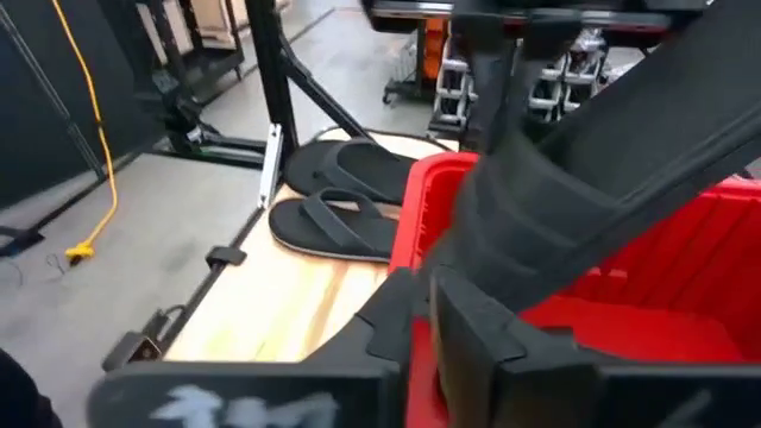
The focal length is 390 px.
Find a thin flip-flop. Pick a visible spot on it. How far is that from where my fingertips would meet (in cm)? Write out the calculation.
Where the fingertips would meet: pixel (419, 283), depth ≈ 10.9 cm
Thin flip-flop: pixel (326, 231), depth ≈ 59.7 cm
Ahead = object depth − fingertip depth = 59.7 − 10.9 = 48.8 cm
Right of the fingertips ≈ -9.7 cm
Down from the fingertips ≈ 0.2 cm
Straight-line distance = √(ahead² + right² + down²) = √(48.8² + (-9.7)² + 0.2²) = 49.8 cm
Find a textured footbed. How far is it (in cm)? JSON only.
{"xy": [297, 232], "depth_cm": 62.7}
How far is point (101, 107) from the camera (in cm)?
231.8
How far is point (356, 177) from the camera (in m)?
0.66
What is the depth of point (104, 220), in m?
2.08
